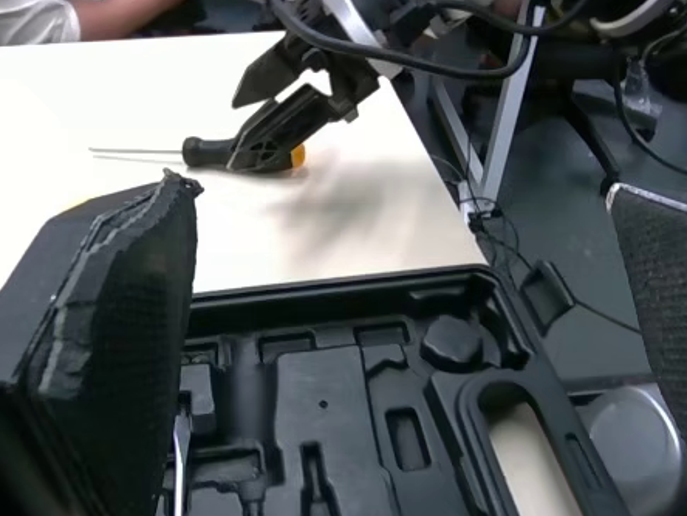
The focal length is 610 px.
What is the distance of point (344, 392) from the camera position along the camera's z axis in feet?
0.901

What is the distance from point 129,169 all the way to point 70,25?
1.532ft

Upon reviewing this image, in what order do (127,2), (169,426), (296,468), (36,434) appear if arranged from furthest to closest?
(127,2) → (296,468) → (169,426) → (36,434)

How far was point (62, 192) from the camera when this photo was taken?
43.6 cm

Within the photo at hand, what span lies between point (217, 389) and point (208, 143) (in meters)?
0.224

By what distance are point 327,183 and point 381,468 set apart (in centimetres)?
24.3

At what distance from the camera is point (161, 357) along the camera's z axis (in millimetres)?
79

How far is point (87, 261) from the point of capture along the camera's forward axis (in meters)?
0.066

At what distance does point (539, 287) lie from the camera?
0.309 metres

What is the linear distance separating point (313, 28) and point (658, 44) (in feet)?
0.672

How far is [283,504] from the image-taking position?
233mm

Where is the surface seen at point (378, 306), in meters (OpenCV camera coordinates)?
(0.018, 0.025, 0.314)

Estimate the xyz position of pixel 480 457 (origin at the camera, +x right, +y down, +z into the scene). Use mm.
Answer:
(57, 82, 248)

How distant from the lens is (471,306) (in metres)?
0.323

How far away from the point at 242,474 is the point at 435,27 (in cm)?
26.5

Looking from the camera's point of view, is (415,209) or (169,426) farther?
(415,209)

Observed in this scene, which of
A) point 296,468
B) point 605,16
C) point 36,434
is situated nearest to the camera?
point 36,434

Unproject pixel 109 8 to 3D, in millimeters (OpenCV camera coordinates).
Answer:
(-324, -345, 836)

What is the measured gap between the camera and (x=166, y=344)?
8.1 centimetres

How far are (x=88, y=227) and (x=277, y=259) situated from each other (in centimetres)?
29.8

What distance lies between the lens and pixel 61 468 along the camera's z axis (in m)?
0.061

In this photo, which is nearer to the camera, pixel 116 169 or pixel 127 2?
pixel 116 169

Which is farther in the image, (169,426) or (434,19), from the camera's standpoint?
(434,19)
